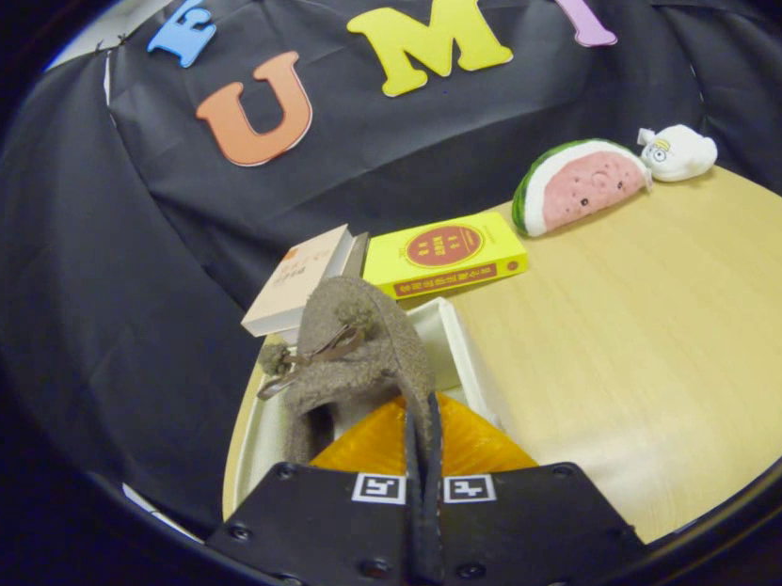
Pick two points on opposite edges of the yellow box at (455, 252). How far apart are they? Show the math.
True span ≈ 27.0 cm
Endpoints: (363, 273), (519, 239)
Span in pixels = √((519 − 363)² + (273 − 239)²) = 160 px
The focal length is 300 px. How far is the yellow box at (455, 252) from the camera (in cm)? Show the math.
Distance = focal length × true span / span in pixels = 300 × 27.0 / 160 = 50.6 cm
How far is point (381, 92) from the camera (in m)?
0.635
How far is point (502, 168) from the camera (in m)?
0.770
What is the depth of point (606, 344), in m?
0.311
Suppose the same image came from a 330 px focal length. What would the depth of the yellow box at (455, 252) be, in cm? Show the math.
Distance = focal length × true span / span in pixels = 330 × 27.0 / 160 = 55.7 cm
